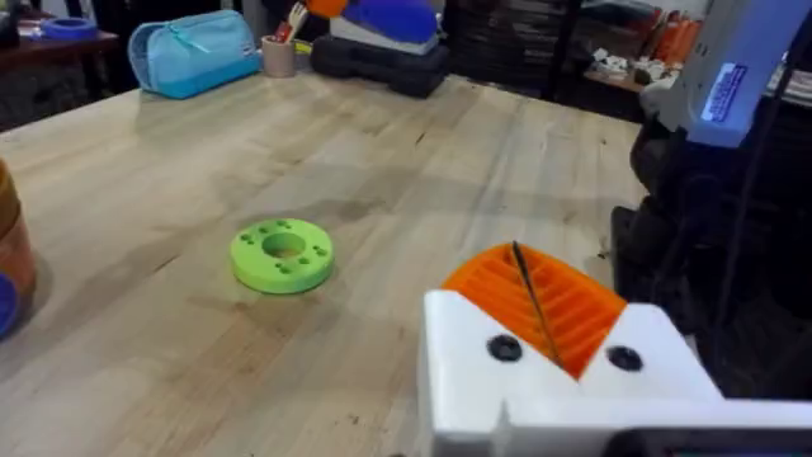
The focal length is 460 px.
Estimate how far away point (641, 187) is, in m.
0.67
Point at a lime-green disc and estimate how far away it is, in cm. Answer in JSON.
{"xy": [283, 246], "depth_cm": 43.2}
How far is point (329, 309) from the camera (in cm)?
38.8
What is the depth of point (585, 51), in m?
1.74
